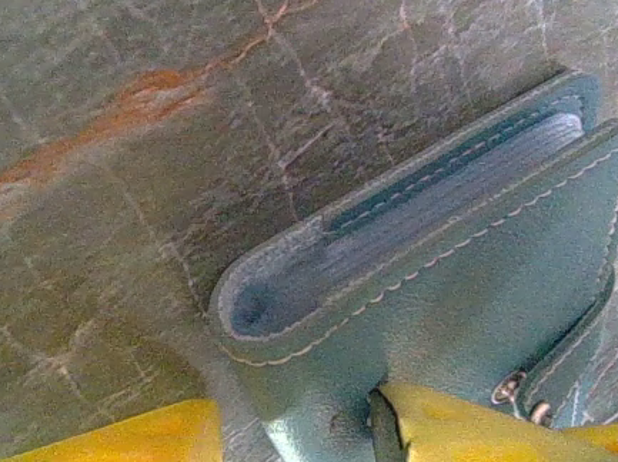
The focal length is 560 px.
For this image, determine the depth of point 331,6. Measure in centimetres.
6.8 cm.

Which of point 340,385 and the grey veined table seen at 53,30 is the camera farther from?
Point 340,385.

how about point 391,271, is it farther than 14 cm from the camera
No.

How far off is point 514,241 from whoever took this picture, in centimetres?
8.5 cm.

please estimate depth for point 40,226
Measure in centimetres.
6.3 cm.

What distance separates point 40,241 from the camera, in centimetres?
6.4 cm.

What is the depth value of point 120,404, in centimetres?
8.5 cm.

Measure point 391,271 to the grey veined table seen at 53,30, straight line. Measure in centimetres.
4.9 cm.

